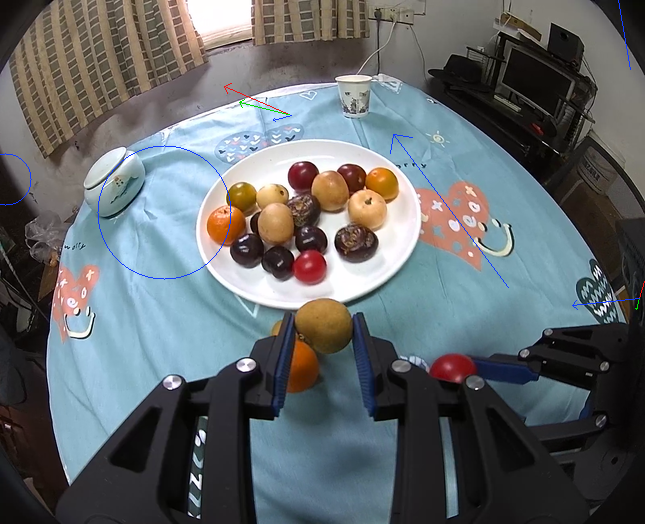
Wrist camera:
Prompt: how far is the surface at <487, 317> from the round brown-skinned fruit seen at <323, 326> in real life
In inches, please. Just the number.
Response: 8.2

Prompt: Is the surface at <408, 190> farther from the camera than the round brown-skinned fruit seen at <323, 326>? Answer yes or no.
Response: Yes

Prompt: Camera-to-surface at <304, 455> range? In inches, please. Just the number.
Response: 6.2

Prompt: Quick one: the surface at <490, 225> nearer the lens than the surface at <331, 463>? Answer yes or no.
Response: No

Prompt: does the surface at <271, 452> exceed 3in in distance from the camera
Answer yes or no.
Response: Yes

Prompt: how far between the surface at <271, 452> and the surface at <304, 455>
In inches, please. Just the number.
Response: 1.1

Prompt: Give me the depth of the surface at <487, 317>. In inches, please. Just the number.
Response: 8.5

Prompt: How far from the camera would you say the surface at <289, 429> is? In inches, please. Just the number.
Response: 6.7

